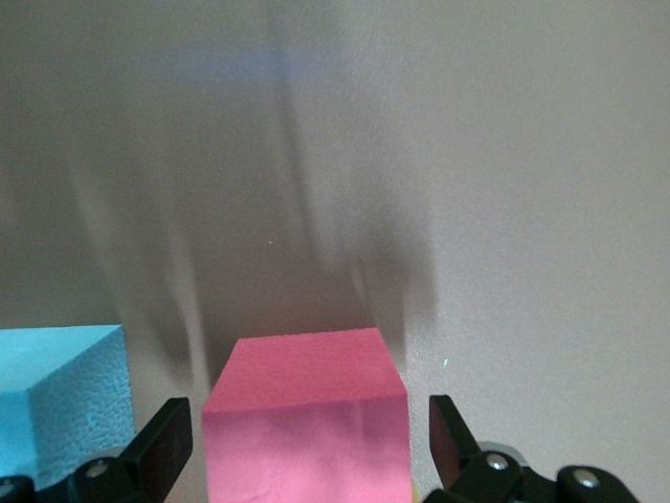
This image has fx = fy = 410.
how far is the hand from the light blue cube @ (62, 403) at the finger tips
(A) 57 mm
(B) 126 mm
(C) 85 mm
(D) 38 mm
C
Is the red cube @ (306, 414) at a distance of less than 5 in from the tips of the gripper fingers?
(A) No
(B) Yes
B
